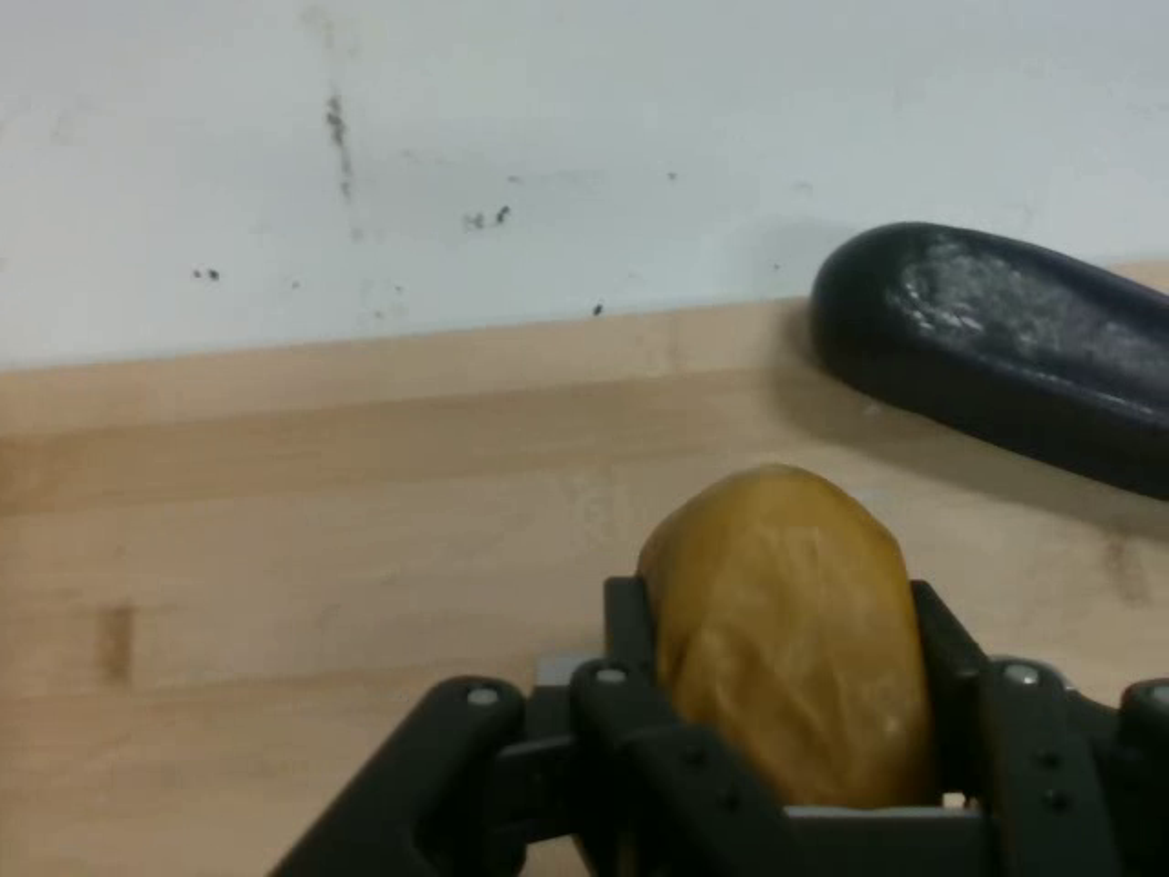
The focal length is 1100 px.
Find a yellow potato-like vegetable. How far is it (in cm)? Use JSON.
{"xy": [789, 649], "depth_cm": 15.1}
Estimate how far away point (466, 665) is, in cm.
27.1
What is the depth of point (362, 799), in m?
0.11
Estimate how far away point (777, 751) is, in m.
0.14
